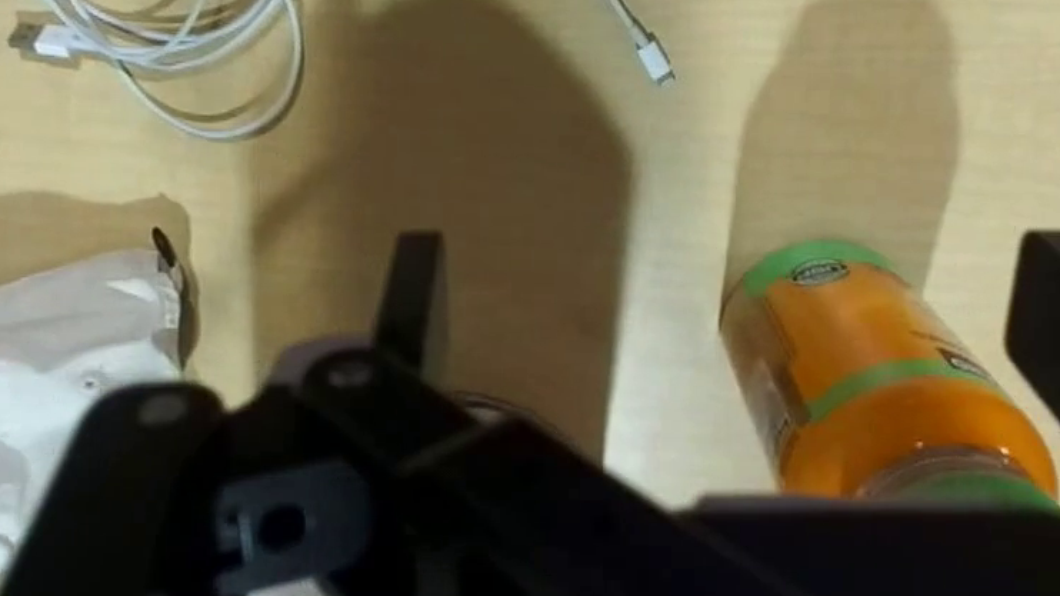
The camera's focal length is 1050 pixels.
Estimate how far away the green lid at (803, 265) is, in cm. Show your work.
Physical size ≈ 5.9 cm
Opposite edges: (743, 275), (877, 253)
Size in pixels = sqrt((877 - 743)^2 + (275 - 253)^2) = 136 px
Distance from the camera = focal length * physical size / size in pixels = 1050 * 5.9 / 136 = 45.6 cm
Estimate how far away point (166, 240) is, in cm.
46.0
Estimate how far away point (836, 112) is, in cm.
45.9
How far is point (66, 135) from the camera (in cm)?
45.6
